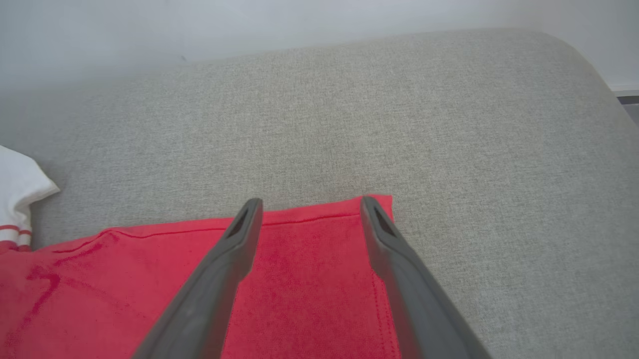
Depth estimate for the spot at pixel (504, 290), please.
15.0 cm
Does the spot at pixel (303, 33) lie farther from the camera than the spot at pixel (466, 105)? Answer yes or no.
Yes
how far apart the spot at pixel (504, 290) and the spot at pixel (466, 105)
14.9 cm
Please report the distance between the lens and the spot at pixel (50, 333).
14.7 cm
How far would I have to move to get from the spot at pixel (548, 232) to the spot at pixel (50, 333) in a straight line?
33.7 cm
